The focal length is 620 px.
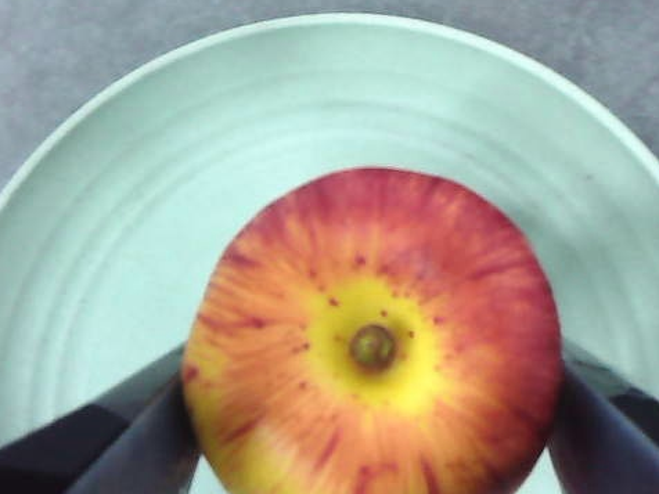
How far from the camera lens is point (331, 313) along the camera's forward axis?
0.320 feet

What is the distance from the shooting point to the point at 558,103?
6.21 inches

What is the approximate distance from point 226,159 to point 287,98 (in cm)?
2.7

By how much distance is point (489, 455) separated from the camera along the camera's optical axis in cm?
9.3

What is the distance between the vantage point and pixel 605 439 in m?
0.10

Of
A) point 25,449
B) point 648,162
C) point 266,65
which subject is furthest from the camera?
point 266,65

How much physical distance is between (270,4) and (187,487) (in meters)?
0.15

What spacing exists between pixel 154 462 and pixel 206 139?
0.12m

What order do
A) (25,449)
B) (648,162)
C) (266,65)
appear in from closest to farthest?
(25,449), (648,162), (266,65)

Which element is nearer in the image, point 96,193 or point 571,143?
point 571,143

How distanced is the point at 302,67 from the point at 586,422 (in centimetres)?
12.7

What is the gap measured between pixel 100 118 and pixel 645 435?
16.4 centimetres

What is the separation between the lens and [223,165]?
0.20 meters

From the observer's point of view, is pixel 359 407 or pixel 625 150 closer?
pixel 359 407

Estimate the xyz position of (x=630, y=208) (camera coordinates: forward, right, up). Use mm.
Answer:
(157, 78, 10)

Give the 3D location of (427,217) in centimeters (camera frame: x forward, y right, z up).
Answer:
(10.1, 1.6, 0.5)

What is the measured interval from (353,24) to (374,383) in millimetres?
115

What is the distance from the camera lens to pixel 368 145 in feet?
0.62

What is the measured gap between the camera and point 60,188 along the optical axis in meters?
0.19

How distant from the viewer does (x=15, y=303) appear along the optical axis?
0.19 metres

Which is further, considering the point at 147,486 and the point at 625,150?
the point at 625,150

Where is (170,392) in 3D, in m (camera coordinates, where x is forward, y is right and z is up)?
(0.107, -0.026, -0.024)

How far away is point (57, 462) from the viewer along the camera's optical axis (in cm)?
8.3
